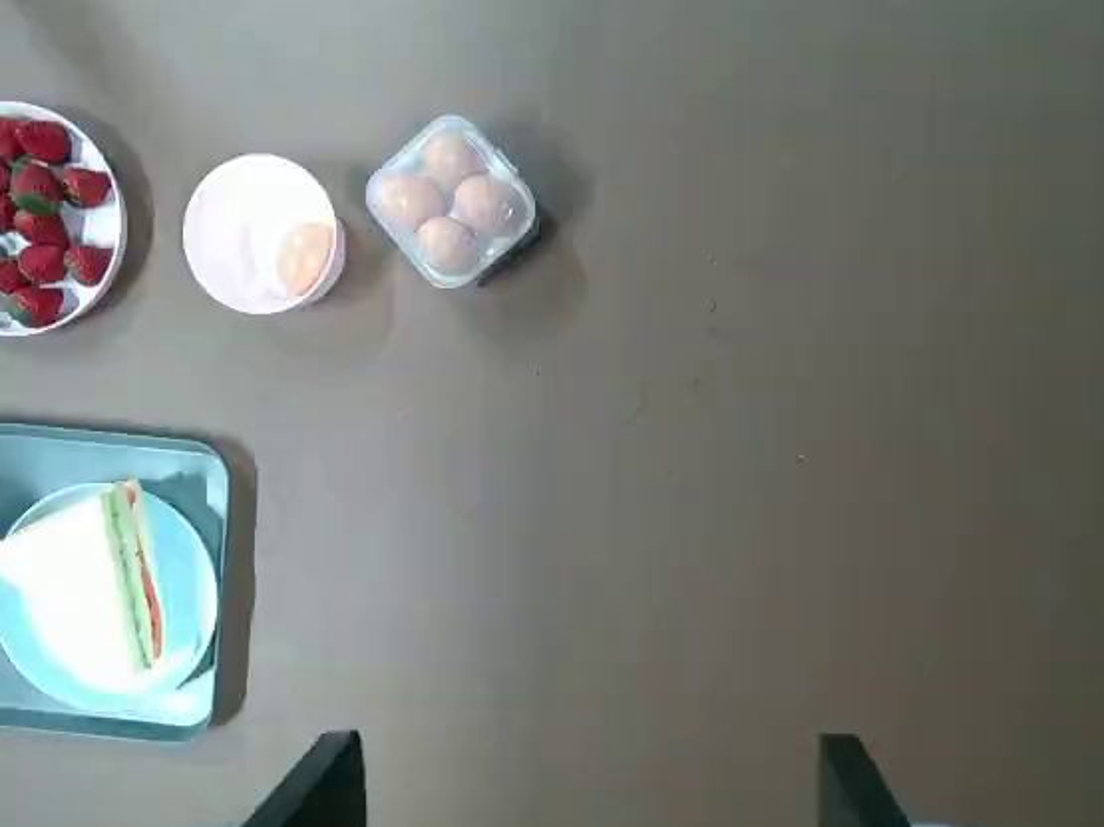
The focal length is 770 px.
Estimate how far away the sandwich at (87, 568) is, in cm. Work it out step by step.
Physical size ≈ 13.5 cm
Endpoints: (60, 512), (138, 673)
Size in the image = √((138 − 60)² + (673 − 512)²) = 179 px
Distance = focal length × physical size / size in the image = 770 × 13.5 / 179 = 58.1 cm
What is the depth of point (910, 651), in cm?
61.1
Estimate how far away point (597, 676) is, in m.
0.624
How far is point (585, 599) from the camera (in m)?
0.621
